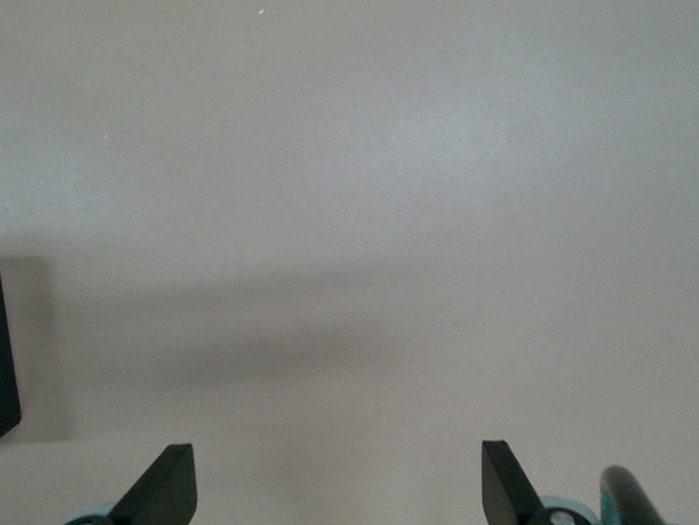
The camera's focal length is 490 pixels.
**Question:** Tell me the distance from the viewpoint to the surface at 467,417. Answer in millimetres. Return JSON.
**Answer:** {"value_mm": 631}

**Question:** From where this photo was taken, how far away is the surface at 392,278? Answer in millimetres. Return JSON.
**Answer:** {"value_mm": 613}

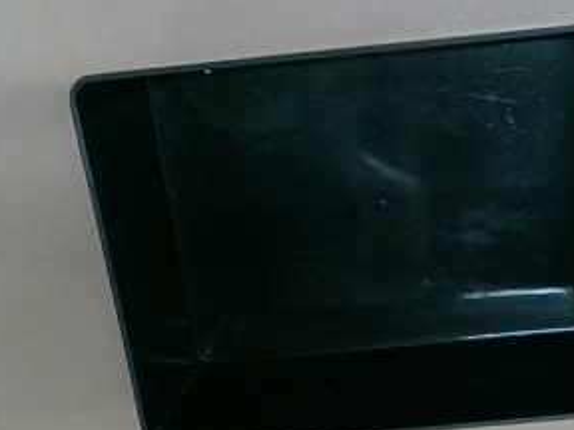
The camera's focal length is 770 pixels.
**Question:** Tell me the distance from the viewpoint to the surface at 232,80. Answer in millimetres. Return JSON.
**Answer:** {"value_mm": 540}

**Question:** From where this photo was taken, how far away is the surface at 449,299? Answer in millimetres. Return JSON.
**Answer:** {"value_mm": 565}

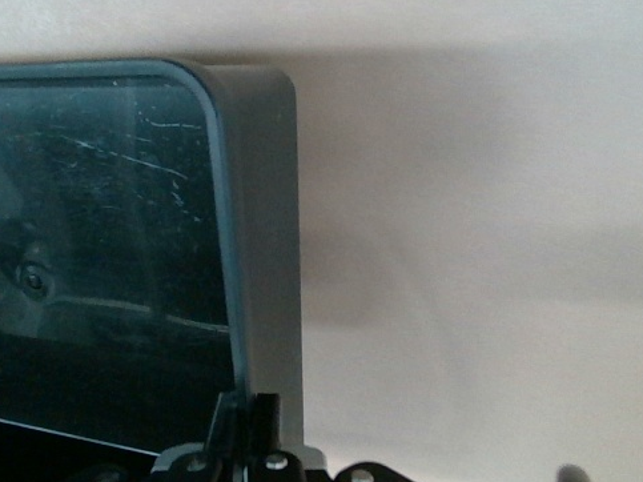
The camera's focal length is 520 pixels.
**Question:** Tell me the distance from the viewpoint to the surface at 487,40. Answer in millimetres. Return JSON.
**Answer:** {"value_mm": 223}

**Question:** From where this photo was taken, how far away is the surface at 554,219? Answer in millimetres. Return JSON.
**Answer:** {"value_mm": 250}

